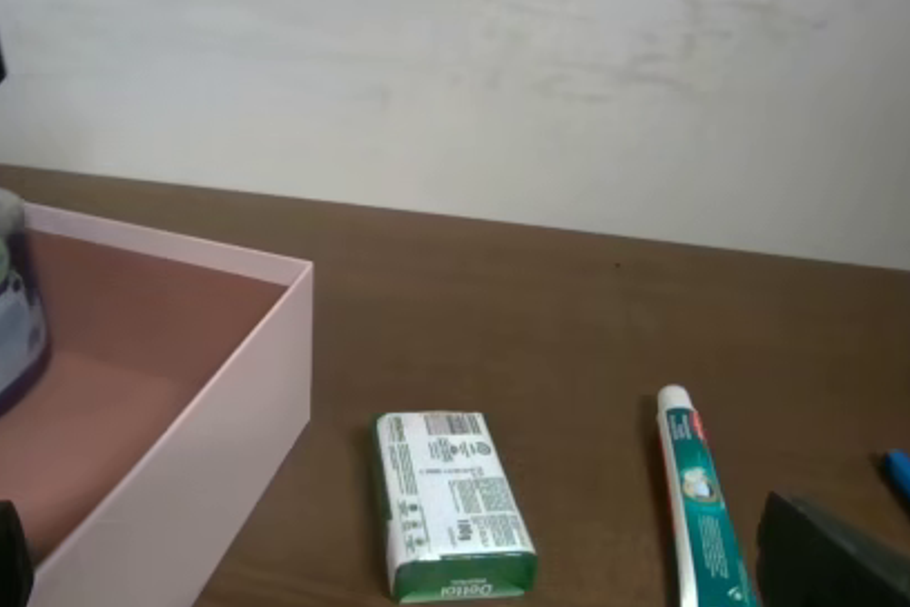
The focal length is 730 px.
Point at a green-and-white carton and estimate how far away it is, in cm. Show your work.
Pixel: (458, 538)
Edges: (382, 509), (514, 500)
Apparent size = sqrt((514 - 382)^2 + (509 - 500)^2) = 132 px
Real size ≈ 5.4 cm
Distance = focal length * real size / apparent size = 730 * 5.4 / 132 = 29.9 cm
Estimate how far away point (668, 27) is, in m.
0.539
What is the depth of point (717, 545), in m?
0.302
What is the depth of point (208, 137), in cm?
63.5
